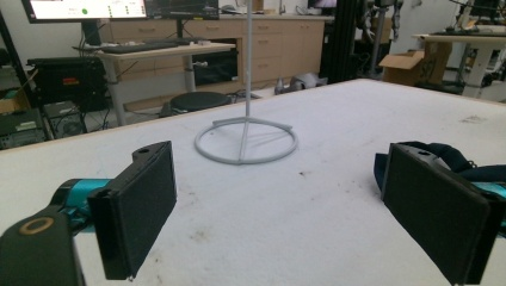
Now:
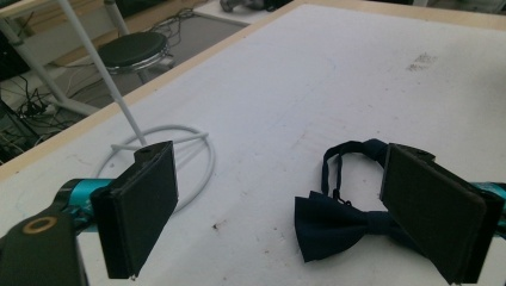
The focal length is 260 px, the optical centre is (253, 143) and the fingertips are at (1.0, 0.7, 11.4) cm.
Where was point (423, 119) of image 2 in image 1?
[478, 147]
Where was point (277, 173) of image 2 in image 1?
[351, 155]
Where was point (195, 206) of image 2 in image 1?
[283, 161]
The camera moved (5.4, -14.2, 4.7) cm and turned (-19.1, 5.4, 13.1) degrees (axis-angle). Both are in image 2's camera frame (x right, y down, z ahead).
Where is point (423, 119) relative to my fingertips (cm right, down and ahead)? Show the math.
In image 1: (478, 147)
Lens distortion: small
Without the rotation = (478, 147) rotated by (19.1, -5.4, -13.1) degrees = (440, 11)
Shift in y = 11 - 119 = -108 px
Pixels from centre = 11 - 143 = -132 px
Depth = (focal length · move down - pixels from centre · move ahead) / shift = (260 · (-14.2) - (-132) · 4.7) / (-108) = (-3692 - (-620.4)) / (-108) = -3071.6 / (-108) = 28.4 cm
Right of the camera = (x - centre x) · depth / focal length = (423 - 253) · 28.4 / 260 = 18.6 cm
Down from the camera = (y - centre y) · depth / focal length = (119 - 143) · 28.4 / 260 = -2.6 cm
Offset = (right, down, depth) - fingertips = (18.6, -2.6, 28.4) - (1.0, 0.7, 11.4) = (17.6, -3.3, 17.0) cm
If I closed now, would that point be between the fingertips? no
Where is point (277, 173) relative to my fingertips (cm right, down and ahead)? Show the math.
In image 1: (351, 155)
Lens distortion: small
Without the rotation = (351, 155) rotated by (19.1, -5.4, -13.1) degrees = (318, 47)
Shift in y = 47 - 173 = -126 px
Pixels from centre = 47 - 143 = -96 px
Depth = (focal length · move down - pixels from centre · move ahead) / shift = (260 · (-14.2) - (-96) · 4.7) / (-126) = (-3692 - (-451.2)) / (-126) = -3240.8 / (-126) = 25.7 cm
Right of the camera = (x - centre x) · depth / focal length = (277 - 253) · 25.7 / 260 = 2.4 cm
Down from the camera = (y - centre y) · depth / focal length = (173 - 143) · 25.7 / 260 = 3.0 cm
Offset = (right, down, depth) - fingertips = (2.4, 3.0, 25.7) - (1.0, 0.7, 11.4) = (1.4, 2.3, 14.3) cm
If I closed now, would that point be between the fingertips? no
